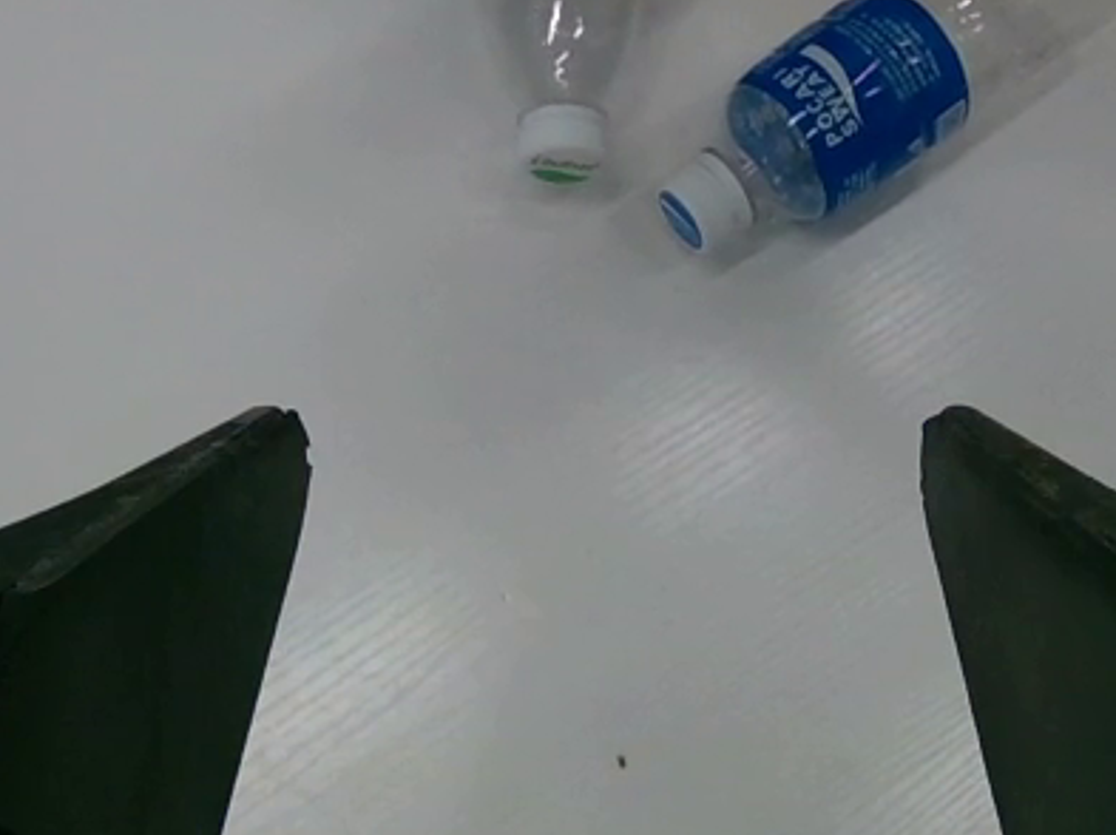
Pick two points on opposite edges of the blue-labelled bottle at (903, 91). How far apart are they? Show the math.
True size ~ 6.1 cm
Edges: (848, 2), (938, 147)
Size in the image = sqrt((938 - 848)**2 + (147 - 2)**2) = 171 px
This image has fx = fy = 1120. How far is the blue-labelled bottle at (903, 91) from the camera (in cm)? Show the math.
Distance from the camera = focal length * true size / size in the image = 1120 * 6.1 / 171 = 40.0 cm
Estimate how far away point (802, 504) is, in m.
0.388
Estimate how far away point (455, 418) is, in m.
0.386
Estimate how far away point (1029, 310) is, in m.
0.424
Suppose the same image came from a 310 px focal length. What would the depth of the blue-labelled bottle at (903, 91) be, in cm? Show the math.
Distance from the camera = focal length * true size / size in the image = 310 * 6.1 / 171 = 11.1 cm
